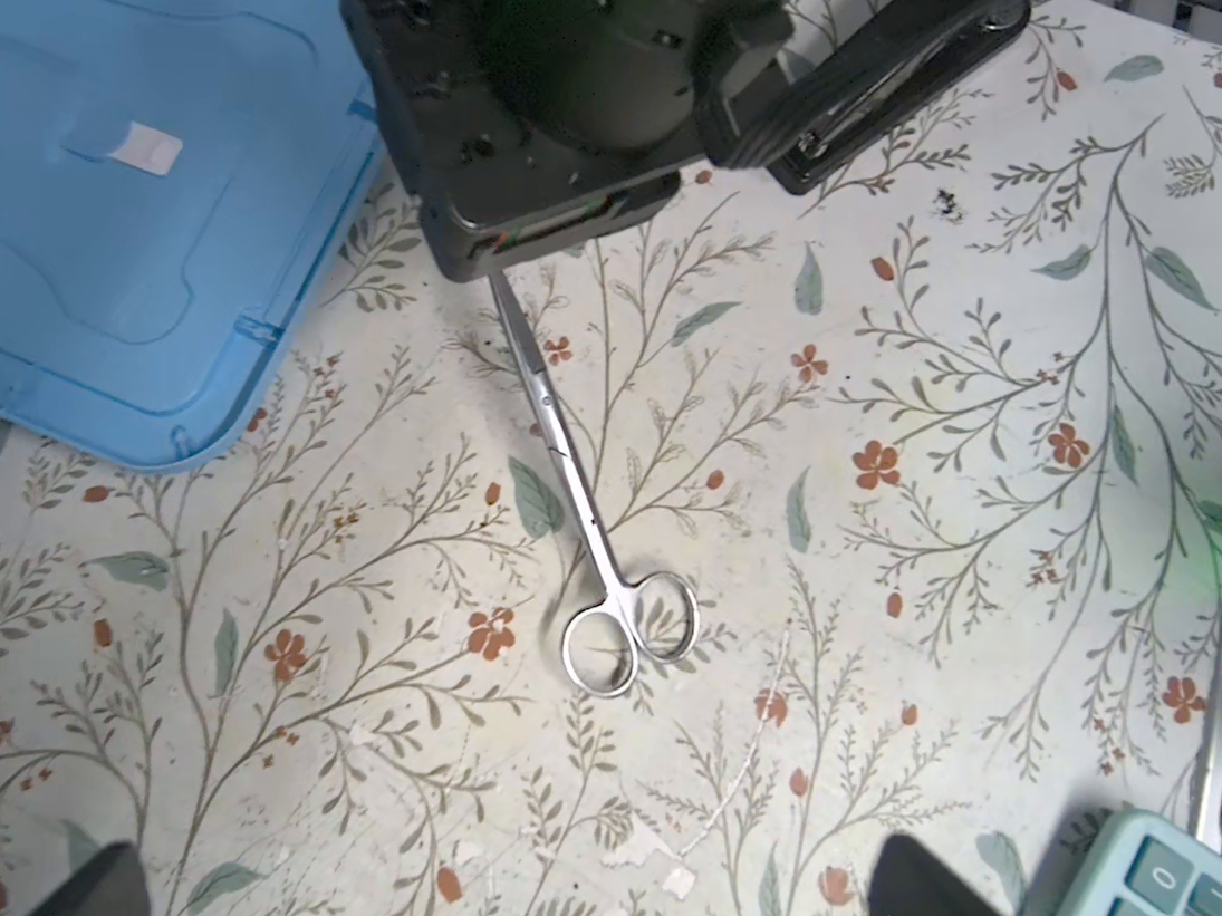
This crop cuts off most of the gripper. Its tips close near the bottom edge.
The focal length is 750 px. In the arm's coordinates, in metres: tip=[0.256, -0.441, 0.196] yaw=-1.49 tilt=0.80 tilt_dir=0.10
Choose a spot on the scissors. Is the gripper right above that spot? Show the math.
Scissors: pixel (619, 608)
Where the gripper would land: (506, 786)
Error right in the picture: about 0.043 m
Error up in the picture: about 0.058 m
Picture right, in the arm's axes = (cos(yaw), sin(yaw)) = (cos(-1.49), sin(-1.49)) = (0.081, -0.997)
Picture up, in the arm's axes = (-sin(yaw), cos(yaw)) = (0.997, 0.081)
Move = error right * picture right + error up * picture up = 0.043 * (0.081, -0.997) + 0.058 * (0.997, 0.081) = (0.061, -0.038) m
Target = tip + move = (0.256, -0.441) + (0.061, -0.038) = (0.317, -0.479) m
Distance to move = sqrt(0.061^2 + (-0.038)^2) = 0.072 m
Lined up (within 0.02 m)? 0.072 >= 0.02, so no
